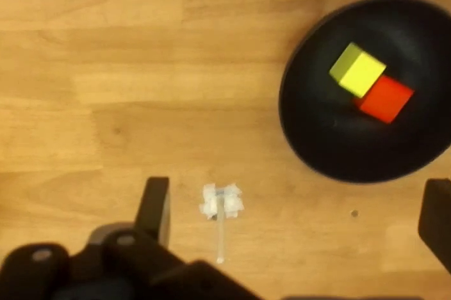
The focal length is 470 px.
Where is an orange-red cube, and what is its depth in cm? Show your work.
Position in the image: (386, 99)
Endpoints: (372, 116), (398, 81)
Apparent size = √((398 - 372)² + (116 - 81)²) = 44 px
Actual size ≈ 4.0 cm
Distance = focal length · actual size / apparent size = 470 · 4.0 / 44 = 42.7 cm
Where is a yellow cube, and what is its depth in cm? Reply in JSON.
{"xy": [360, 73], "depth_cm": 42.8}
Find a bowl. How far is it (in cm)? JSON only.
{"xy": [338, 144], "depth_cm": 47.2}
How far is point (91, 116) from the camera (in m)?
0.491
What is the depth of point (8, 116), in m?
0.493
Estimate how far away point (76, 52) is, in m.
0.461
